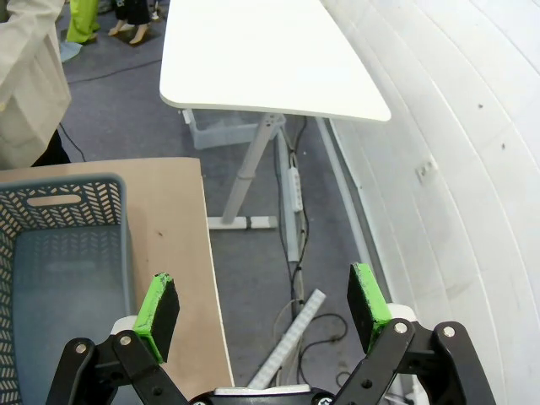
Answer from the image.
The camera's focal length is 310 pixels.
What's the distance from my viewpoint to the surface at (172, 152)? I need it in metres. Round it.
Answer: 1.57 m
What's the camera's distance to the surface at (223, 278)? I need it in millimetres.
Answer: 1348 mm
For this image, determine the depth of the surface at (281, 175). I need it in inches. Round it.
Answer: 67 in
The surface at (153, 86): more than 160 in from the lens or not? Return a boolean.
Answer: false
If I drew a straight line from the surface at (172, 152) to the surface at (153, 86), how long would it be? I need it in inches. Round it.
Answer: 22 in
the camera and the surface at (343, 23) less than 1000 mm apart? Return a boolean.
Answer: false
